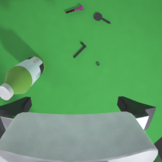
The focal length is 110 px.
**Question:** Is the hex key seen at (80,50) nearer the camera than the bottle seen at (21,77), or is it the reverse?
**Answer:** the bottle

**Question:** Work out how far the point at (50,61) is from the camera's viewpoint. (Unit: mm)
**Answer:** 337 mm

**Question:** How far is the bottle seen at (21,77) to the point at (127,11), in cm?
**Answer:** 33.1 cm

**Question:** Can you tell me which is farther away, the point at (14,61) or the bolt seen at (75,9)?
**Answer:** the point at (14,61)

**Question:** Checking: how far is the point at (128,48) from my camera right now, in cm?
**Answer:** 32.1 cm

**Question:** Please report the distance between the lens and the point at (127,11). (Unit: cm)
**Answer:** 27.4 cm

